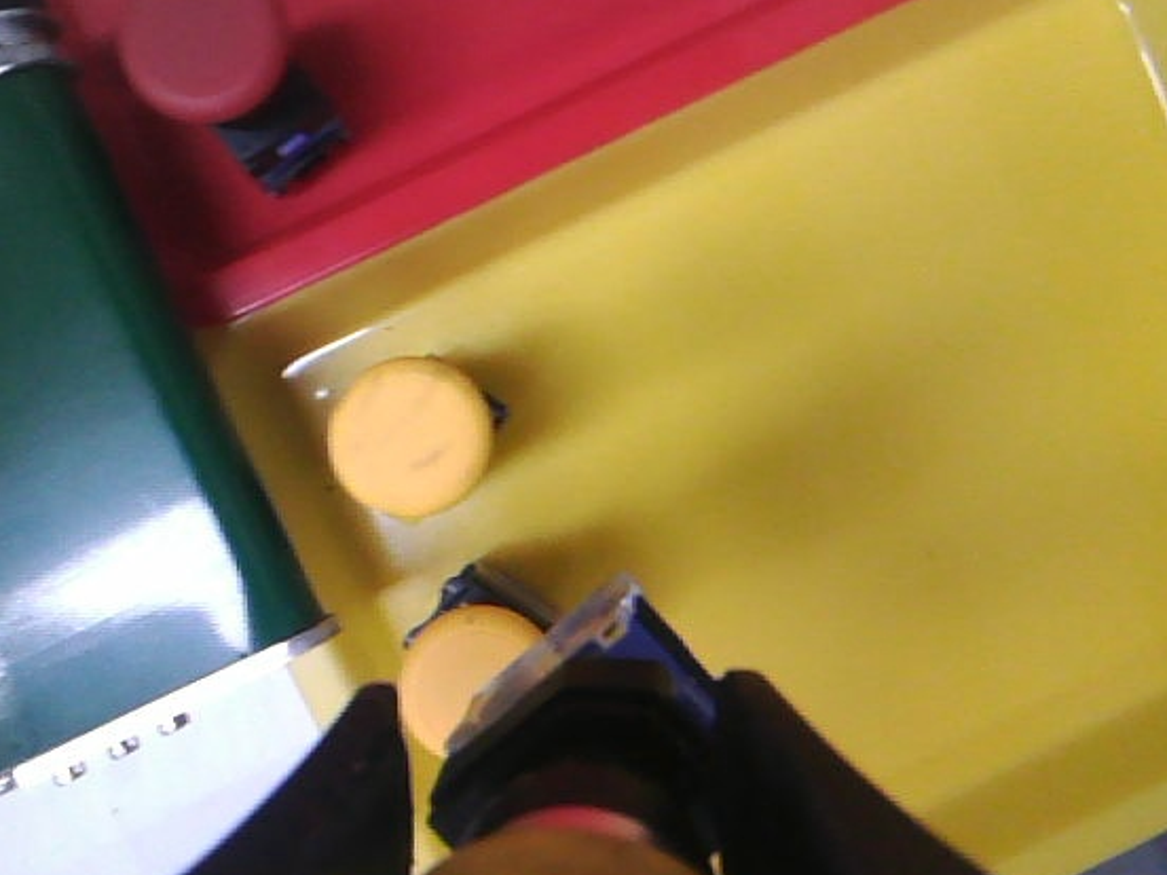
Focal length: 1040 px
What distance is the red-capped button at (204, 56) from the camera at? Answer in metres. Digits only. 0.238
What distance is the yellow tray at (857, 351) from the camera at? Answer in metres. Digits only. 0.324
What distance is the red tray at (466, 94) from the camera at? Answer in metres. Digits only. 0.312
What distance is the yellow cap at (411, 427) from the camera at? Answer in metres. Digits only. 0.244
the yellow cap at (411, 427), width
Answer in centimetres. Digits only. 3.8
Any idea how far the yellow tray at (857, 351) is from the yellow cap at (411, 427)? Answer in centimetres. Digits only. 15.4
